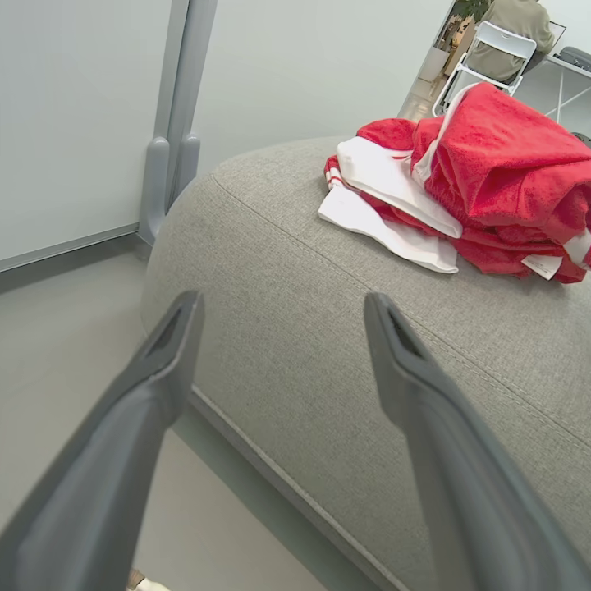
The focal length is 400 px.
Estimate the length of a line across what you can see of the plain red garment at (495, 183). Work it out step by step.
Real span ≈ 12.9 cm
Endpoints: (458, 250), (536, 112)
Apparent span = √((536 - 458)² + (250 - 112)²) = 159 px
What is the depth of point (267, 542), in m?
0.45
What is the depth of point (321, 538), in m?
0.47
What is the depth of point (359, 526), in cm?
35.5
